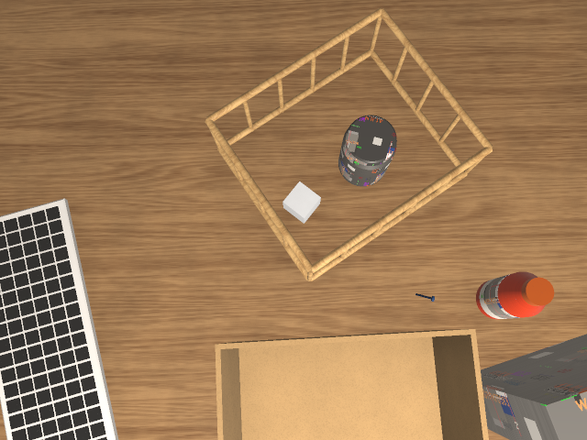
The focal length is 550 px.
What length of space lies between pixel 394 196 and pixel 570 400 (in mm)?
366

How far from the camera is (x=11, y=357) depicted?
703mm

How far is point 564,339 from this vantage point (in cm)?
71.5

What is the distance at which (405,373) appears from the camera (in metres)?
0.71

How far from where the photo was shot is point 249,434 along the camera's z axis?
0.69 meters

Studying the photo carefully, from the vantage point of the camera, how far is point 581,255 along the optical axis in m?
0.74

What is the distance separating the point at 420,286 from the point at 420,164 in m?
0.17

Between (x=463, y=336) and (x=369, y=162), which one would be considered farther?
(x=369, y=162)

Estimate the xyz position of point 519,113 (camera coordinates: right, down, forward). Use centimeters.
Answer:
(31.7, -15.0, 77.8)

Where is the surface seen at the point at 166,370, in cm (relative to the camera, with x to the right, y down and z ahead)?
(-16.3, 19.4, 71.3)

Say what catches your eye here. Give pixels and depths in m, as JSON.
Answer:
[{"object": "cube", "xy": [302, 202], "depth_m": 0.719}, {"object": "jar", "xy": [367, 150], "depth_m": 0.660}, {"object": "bottle", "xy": [514, 296], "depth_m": 0.617}]

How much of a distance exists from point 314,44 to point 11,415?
2.091 ft

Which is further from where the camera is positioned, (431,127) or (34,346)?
(431,127)

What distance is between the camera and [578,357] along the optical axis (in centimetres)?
58.9

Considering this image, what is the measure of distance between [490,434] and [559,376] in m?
0.20

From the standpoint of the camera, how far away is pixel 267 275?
736mm

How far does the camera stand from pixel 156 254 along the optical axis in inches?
29.28
